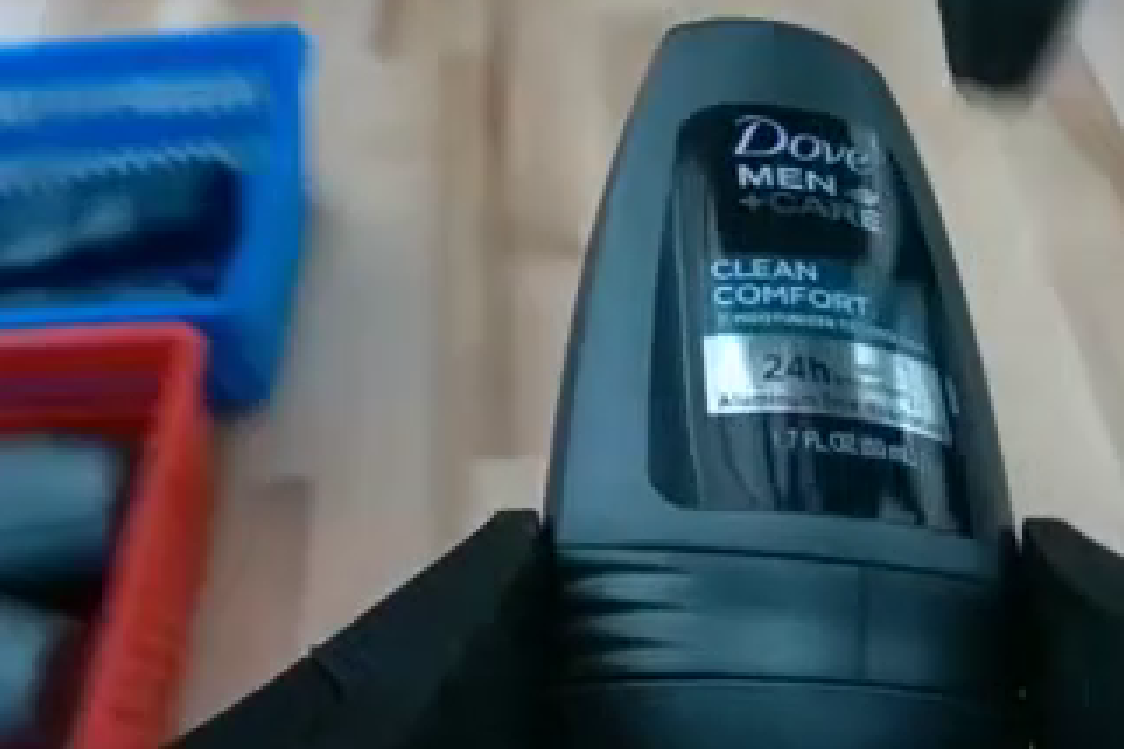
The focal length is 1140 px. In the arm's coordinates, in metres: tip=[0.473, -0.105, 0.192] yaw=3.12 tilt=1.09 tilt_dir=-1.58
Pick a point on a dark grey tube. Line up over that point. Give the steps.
Dark grey tube: pixel (793, 393)
Spot straight below the gripper: (775, 568)
Offset right in the image ≈ 0.001 m
Offset up in the image ≈ 0.006 m
Image right, in the arm's axes = (cos(yaw), sin(yaw)) = (cos(3.12), sin(3.12)) = (-1.000, 0.022)
Image up, in the arm's axes = (-sin(yaw), cos(yaw)) = (-0.022, -1.000)
Move = offset right × image right + offset up × image up = 0.001 × (-1.000, 0.022) + 0.006 × (-0.022, -1.000) = (-0.001, -0.006) m
New position = tip + move = (0.473, -0.105) + (-0.001, -0.006) = (0.472, -0.111) m
Distance to move = √((-0.001)² + (-0.006)²) = 0.006 m
Already lined up (within 0.02 m)? 0.006 < 0.02, so yes
